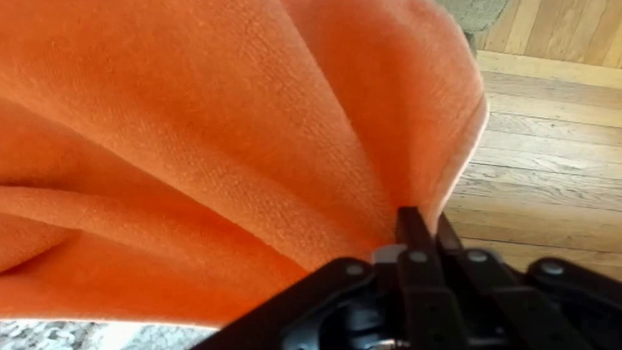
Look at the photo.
further back: the spot at pixel x=547, y=83 or the spot at pixel x=286, y=129 - The spot at pixel x=547, y=83.
camera proximity the spot at pixel x=309, y=78 vs the spot at pixel x=517, y=103 - The spot at pixel x=309, y=78.
the towel located at x=213, y=118 distance to camera - 18.6cm.
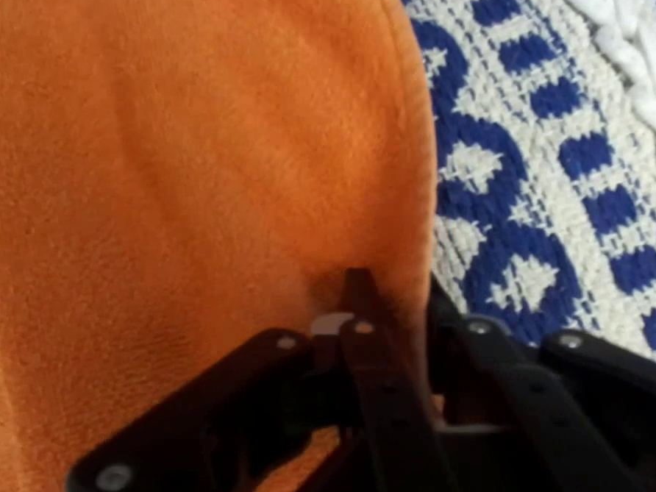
further back: the spot at pixel x=400, y=393 or the towel located at x=105, y=201 - The towel located at x=105, y=201.
camera proximity the spot at pixel x=36, y=205 vs the spot at pixel x=591, y=313 - The spot at pixel x=36, y=205.
the spot at pixel x=169, y=335 distance to camera - 15.3cm.
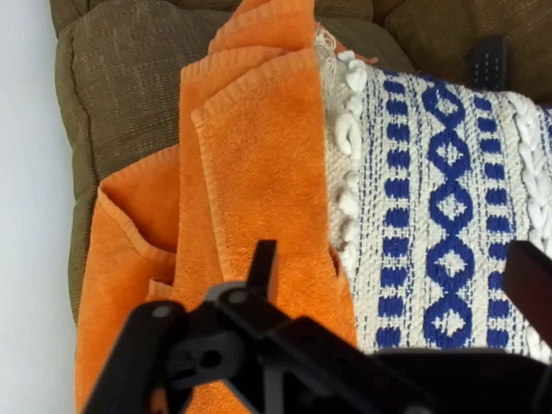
camera proximity the pillow located at x=449, y=207 vs the spot at pixel x=135, y=229 - The pillow located at x=449, y=207.
the towel located at x=276, y=173 distance to camera - 27.1cm.
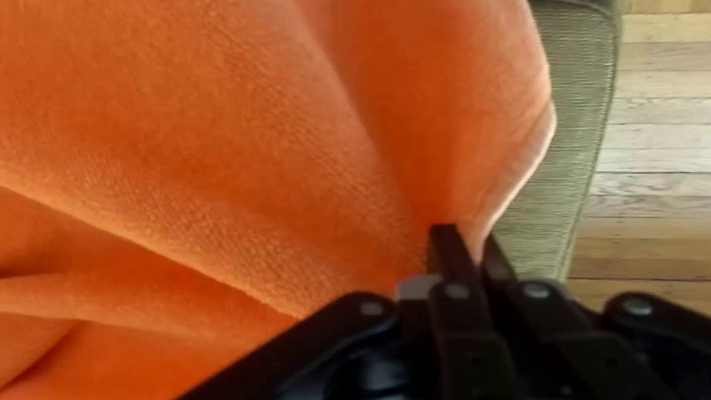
camera proximity the spot at pixel x=634, y=6 vs the towel located at x=181, y=105 - The towel located at x=181, y=105.
the spot at pixel x=491, y=22 distance to camera - 18.5cm.
